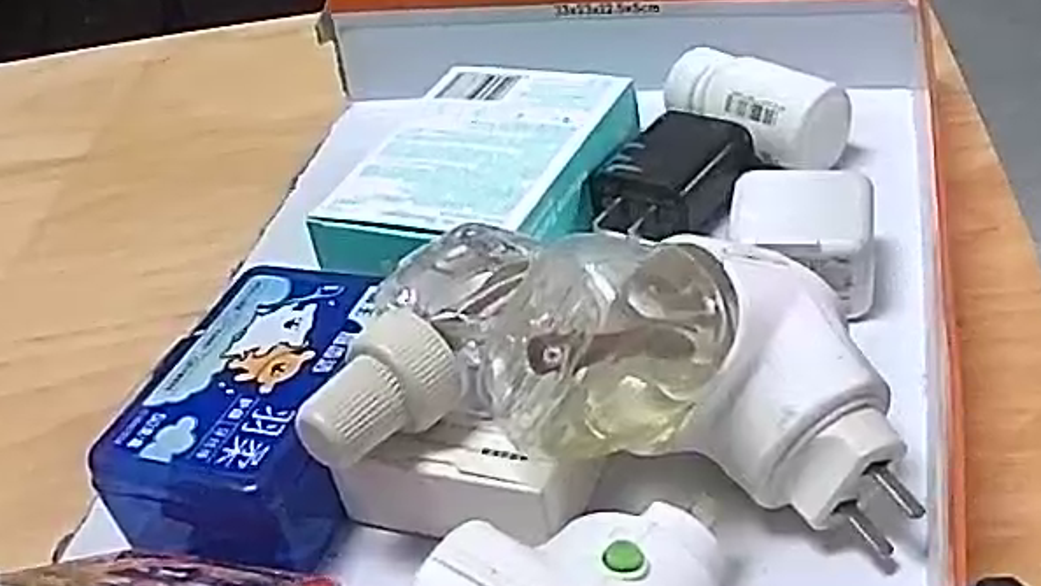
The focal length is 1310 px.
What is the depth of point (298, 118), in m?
0.514
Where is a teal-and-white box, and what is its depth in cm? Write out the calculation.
Location: (498, 146)
Opposite edges: (333, 188), (638, 123)
Span in pixels = √((638 - 333)² + (188 - 123)²) = 312 px
Actual span ≈ 10.1 cm
Depth = focal length · actual span / span in pixels = 1310 · 10.1 / 312 = 42.4 cm
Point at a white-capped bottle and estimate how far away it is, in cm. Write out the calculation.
Location: (800, 121)
Opposite edges: (667, 78), (849, 139)
Span in pixels = √((849 - 667)² + (139 - 78)²) = 192 px
Actual span ≈ 6.5 cm
Depth = focal length · actual span / span in pixels = 1310 · 6.5 / 192 = 44.3 cm
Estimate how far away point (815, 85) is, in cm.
41.2
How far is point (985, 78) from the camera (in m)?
1.286
